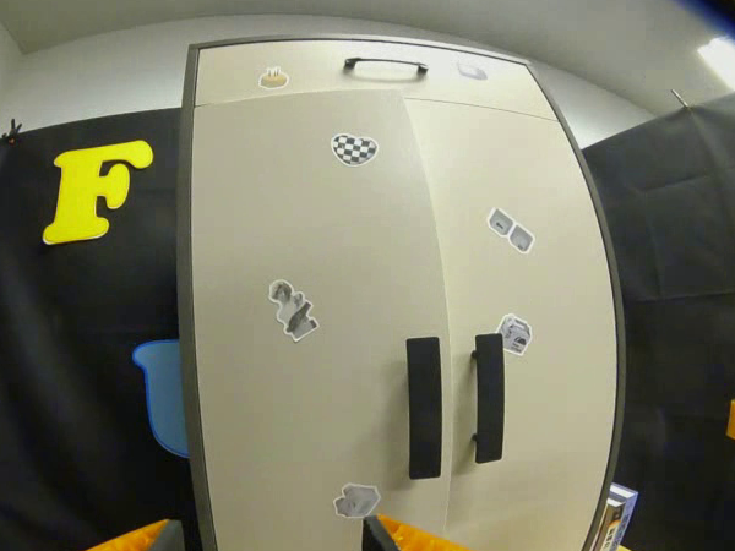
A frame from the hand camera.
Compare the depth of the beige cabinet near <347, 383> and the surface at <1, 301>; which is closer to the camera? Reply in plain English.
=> For the beige cabinet near <347, 383> versus the surface at <1, 301>, closer to the camera is the beige cabinet near <347, 383>.
